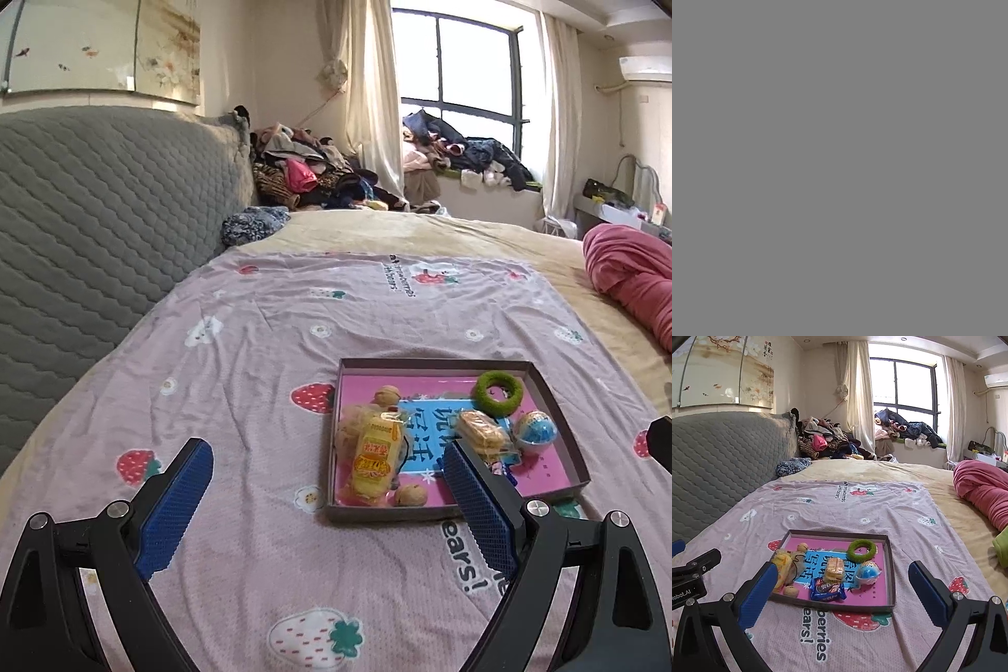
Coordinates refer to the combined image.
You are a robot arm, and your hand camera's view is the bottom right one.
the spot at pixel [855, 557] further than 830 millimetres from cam no
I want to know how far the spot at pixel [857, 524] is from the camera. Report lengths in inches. 21.0
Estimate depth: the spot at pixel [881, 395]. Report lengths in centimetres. 271.1
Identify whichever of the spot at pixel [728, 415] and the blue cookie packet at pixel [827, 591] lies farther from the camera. spot at pixel [728, 415]
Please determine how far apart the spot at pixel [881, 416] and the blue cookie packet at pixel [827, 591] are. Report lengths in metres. 2.957
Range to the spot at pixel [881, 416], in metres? 2.528
